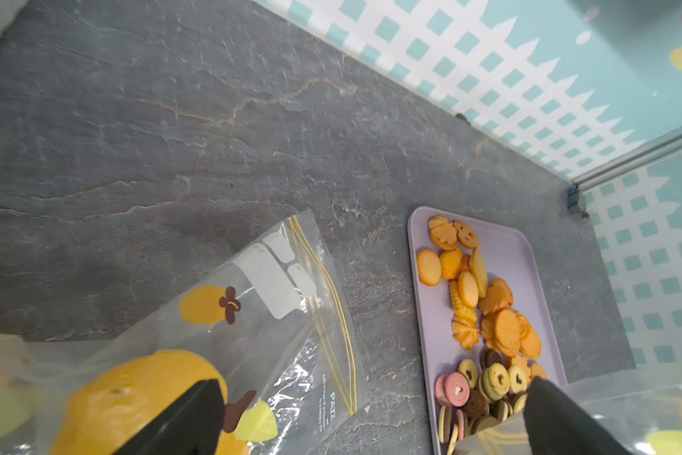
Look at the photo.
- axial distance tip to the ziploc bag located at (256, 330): 0.088 metres.
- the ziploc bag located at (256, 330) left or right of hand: Left.
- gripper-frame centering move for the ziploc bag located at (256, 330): 0.072 metres left; 0.063 metres down.
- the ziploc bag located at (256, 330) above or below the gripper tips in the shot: Above.
